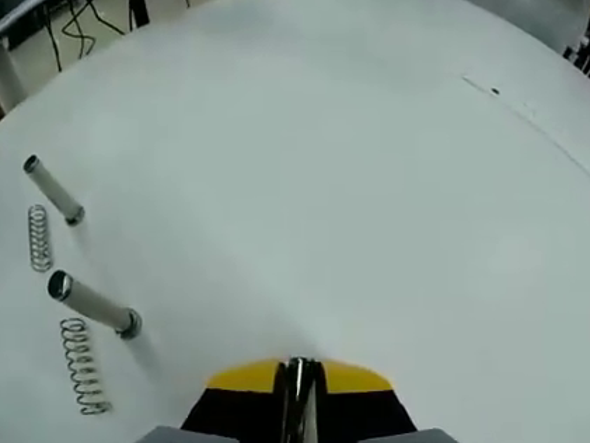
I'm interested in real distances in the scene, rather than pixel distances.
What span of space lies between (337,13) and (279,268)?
41.2 centimetres

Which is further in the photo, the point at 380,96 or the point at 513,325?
the point at 380,96

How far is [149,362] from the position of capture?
0.384ft

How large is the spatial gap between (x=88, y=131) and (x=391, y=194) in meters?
0.258

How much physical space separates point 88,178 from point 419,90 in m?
0.291

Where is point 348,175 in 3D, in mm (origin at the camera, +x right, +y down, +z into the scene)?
(33, -28, 179)

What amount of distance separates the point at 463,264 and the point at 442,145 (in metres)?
0.099

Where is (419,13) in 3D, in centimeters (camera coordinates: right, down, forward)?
(23.2, -38.8, 41.5)

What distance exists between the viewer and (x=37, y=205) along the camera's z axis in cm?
17.0

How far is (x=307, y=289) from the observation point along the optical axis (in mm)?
139

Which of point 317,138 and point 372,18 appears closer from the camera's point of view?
point 317,138

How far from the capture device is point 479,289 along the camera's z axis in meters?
0.138

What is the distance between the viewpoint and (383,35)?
12.58 inches

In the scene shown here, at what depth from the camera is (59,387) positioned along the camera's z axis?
0.103 meters

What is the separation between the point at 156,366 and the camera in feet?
0.381

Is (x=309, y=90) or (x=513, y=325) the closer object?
(x=513, y=325)

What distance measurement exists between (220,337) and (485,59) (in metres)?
0.469

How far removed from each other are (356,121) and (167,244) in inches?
6.14

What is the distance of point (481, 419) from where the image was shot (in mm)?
99

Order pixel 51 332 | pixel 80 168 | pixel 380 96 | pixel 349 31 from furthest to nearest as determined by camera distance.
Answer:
1. pixel 349 31
2. pixel 380 96
3. pixel 80 168
4. pixel 51 332

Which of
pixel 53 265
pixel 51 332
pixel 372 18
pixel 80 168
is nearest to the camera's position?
pixel 51 332

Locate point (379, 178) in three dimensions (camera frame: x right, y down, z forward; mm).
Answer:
(52, -27, 178)

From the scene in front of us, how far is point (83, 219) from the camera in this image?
0.531 ft
